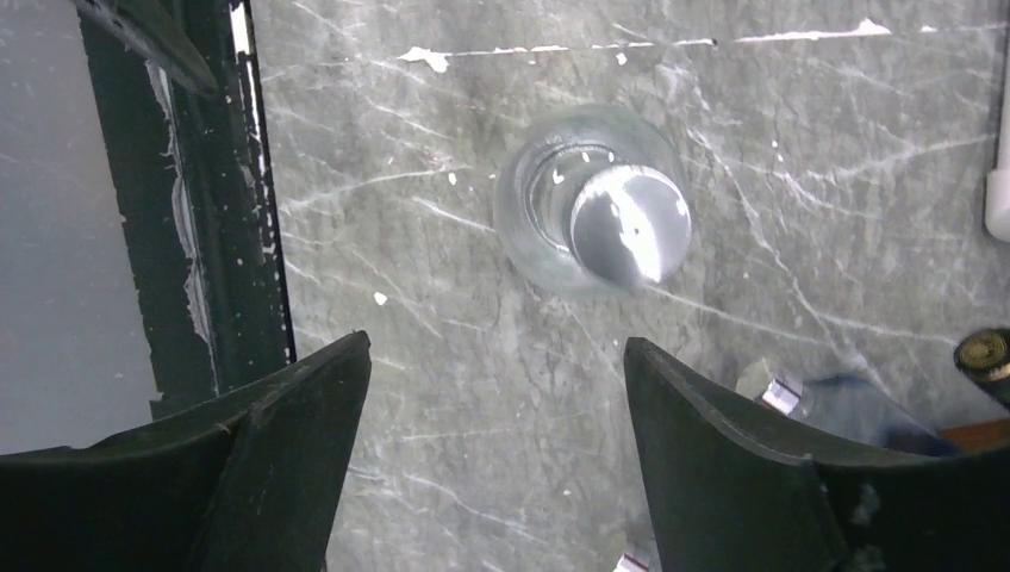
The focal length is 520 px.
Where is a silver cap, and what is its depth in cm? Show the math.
Pixel: (629, 231)
Edges: (619, 286), (642, 167)
Span in pixels = √((642 - 619)² + (286 - 167)²) = 121 px
Actual span ≈ 3.2 cm
Distance from the camera = focal length · actual span / span in pixels = 520 · 3.2 / 121 = 13.8 cm
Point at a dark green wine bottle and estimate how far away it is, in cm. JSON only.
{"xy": [983, 350], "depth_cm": 23.6}
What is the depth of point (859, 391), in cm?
31.7
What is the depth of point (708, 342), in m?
0.39
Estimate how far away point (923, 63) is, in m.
0.34
